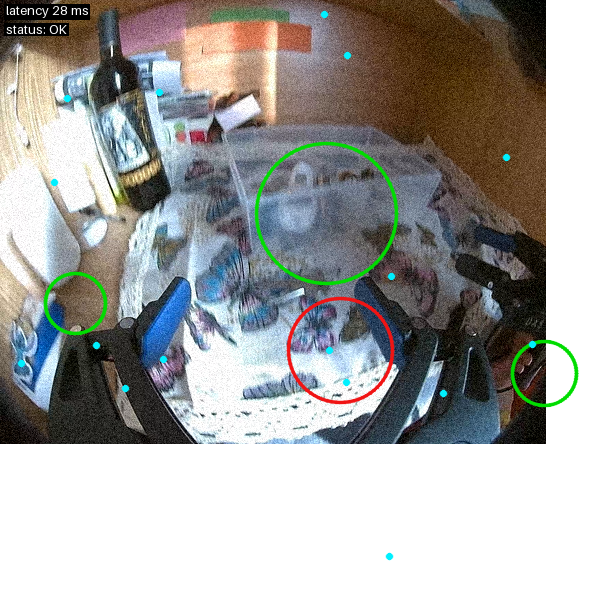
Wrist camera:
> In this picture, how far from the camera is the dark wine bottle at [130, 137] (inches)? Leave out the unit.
8
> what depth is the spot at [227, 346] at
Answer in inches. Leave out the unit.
6
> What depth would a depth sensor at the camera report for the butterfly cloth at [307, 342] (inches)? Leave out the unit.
6
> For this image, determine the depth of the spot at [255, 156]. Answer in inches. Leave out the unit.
13
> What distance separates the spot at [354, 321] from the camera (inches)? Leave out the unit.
6
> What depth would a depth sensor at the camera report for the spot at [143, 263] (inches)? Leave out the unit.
8
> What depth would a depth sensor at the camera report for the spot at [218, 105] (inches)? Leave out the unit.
13
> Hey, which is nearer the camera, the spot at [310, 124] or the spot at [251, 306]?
spot at [251, 306]
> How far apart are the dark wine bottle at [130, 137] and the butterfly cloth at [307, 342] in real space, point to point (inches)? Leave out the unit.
11
